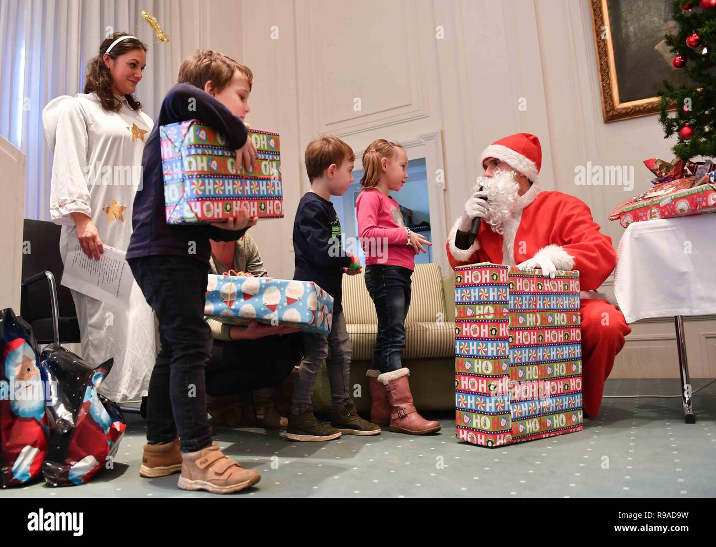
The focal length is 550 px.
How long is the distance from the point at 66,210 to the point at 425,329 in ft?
4.67

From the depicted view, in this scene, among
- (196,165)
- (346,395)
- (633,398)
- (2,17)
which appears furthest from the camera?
(2,17)

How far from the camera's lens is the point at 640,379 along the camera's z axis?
3.27m

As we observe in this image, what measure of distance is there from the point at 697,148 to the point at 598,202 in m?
1.28

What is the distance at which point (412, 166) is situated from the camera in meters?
4.16

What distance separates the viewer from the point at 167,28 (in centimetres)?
435

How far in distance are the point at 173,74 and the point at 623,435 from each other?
402cm

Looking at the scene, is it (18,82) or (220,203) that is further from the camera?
(18,82)

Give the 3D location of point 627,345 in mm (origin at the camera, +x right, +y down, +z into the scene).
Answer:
(1639, 439, 3320)

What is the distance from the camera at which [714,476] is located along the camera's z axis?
1.22m

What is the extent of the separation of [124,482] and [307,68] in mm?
3862

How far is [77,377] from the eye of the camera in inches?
58.8

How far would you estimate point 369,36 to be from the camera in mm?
4277

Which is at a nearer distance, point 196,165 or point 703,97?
point 196,165

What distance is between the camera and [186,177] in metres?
1.25

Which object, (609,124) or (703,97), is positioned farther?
(609,124)

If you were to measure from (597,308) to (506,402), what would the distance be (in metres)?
0.65

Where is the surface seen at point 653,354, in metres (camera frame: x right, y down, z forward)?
(1.77, 0.48, 3.27)

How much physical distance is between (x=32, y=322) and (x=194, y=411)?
4.80 ft

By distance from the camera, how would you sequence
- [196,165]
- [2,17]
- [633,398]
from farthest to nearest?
[2,17] > [633,398] > [196,165]

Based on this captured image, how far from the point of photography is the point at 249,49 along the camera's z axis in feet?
15.5

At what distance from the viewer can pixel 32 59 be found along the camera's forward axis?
3.32m
